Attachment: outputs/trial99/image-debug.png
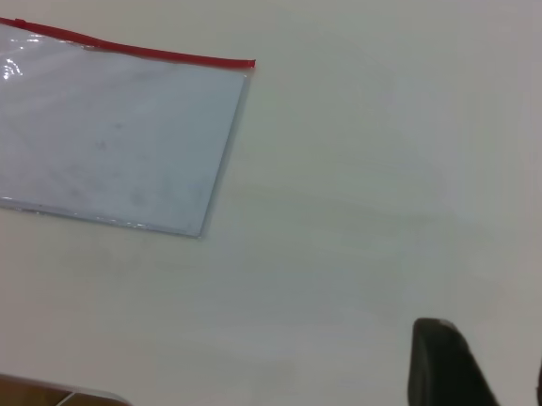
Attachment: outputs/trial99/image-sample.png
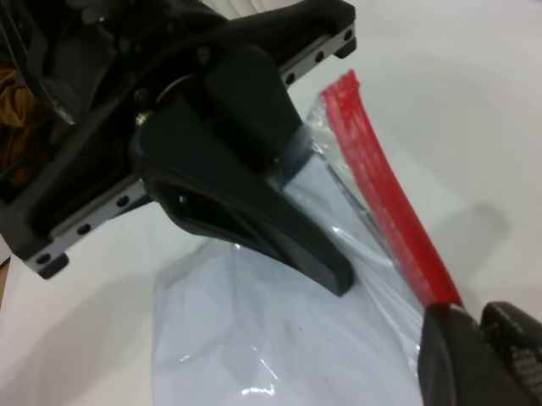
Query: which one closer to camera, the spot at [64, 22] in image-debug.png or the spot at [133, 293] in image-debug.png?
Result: The spot at [133, 293] in image-debug.png
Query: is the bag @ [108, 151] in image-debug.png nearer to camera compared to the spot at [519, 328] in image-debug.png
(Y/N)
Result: N
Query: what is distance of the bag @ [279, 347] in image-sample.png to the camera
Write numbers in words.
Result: Two hundred ninety-three millimetres
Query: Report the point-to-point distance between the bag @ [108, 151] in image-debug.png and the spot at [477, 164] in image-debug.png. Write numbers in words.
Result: Three hundred seventy-four millimetres
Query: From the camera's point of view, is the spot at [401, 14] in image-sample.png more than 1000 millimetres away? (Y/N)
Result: N
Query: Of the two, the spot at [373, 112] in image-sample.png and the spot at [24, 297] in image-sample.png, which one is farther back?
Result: The spot at [24, 297] in image-sample.png
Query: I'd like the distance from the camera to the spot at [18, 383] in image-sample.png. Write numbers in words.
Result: Four hundred thirty-five millimetres
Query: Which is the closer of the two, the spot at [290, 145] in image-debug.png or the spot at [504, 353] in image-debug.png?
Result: The spot at [504, 353] in image-debug.png
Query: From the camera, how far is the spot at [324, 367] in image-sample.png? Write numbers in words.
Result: Two hundred sixty-seven millimetres
